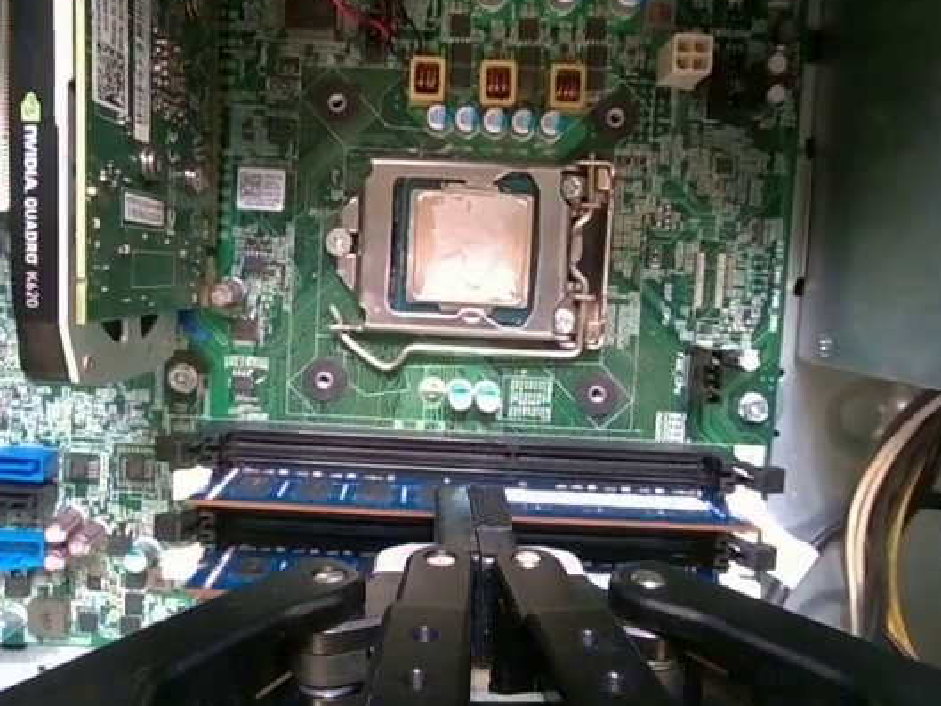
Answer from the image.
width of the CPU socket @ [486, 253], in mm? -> That'd be about 51 mm.
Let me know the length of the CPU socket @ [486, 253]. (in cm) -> Roughly 7.2 cm at its longest.
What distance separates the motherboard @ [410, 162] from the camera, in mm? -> Around 186 mm.
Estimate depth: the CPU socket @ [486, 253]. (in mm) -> Roughly 186 mm.
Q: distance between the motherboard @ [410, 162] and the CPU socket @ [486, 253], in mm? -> That's roughly 31 mm.
